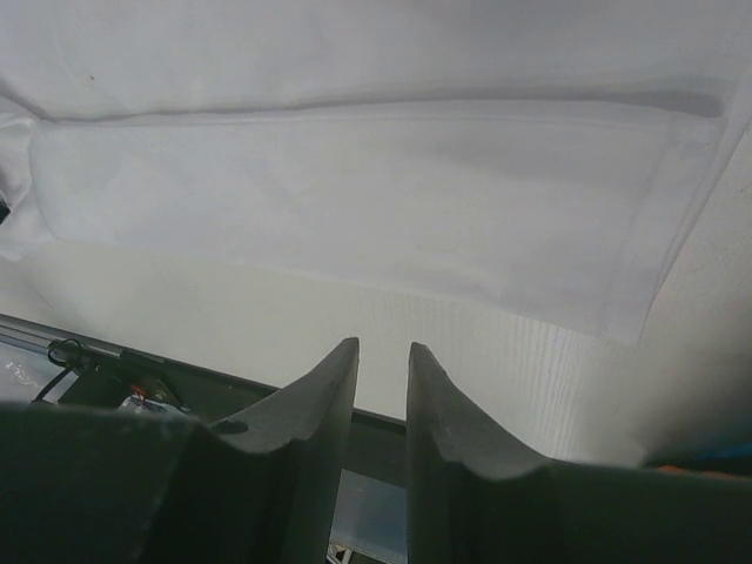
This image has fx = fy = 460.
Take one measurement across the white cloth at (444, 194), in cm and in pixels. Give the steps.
True size ≈ 35.5 cm
Opposite edges: (39, 132), (685, 232)
Size in pixels = √((685 - 39)² + (232 - 132)²) = 654 px
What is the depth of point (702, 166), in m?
0.178
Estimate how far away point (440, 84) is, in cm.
18.5
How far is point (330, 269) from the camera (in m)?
0.294
